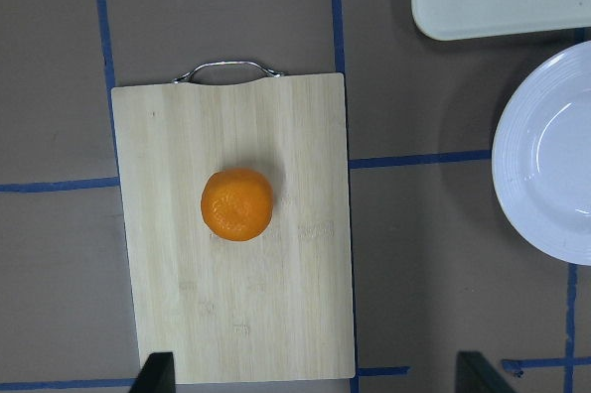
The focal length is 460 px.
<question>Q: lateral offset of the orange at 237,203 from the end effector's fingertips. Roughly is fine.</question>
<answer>Roughly 5 centimetres to the left for the orange at 237,203.</answer>
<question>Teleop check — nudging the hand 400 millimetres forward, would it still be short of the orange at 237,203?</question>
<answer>No.</answer>
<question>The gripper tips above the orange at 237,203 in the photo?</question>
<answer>No.</answer>
